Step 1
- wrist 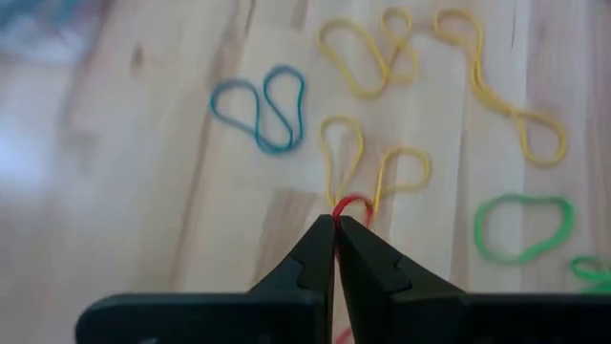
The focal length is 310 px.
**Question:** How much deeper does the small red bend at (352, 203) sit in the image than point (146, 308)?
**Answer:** 18.3 centimeters

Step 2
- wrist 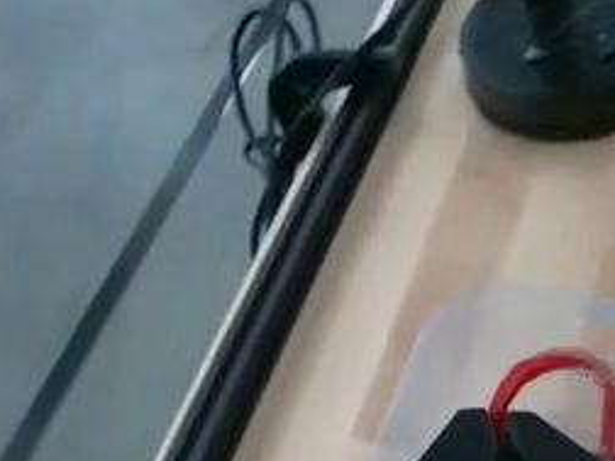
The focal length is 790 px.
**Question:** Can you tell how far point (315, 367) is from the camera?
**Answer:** 36.8 centimeters

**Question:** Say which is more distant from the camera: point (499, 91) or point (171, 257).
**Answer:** point (171, 257)

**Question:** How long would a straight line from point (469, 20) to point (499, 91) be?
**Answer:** 6.3 centimeters

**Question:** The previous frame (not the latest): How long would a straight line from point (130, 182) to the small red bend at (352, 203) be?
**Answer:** 16.2 centimeters

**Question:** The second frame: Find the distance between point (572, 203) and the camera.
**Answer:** 36.3 centimeters

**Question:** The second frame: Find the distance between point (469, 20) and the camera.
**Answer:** 44.0 centimeters

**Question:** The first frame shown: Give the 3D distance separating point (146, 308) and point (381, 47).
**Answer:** 24.9 centimeters

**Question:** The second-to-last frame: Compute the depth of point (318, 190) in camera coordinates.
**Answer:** 22.0 centimeters

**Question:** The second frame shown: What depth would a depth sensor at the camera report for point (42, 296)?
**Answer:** 197.0 centimeters

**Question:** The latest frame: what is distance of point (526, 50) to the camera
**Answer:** 40.4 centimeters

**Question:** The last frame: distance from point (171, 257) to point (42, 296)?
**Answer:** 35.0 centimeters

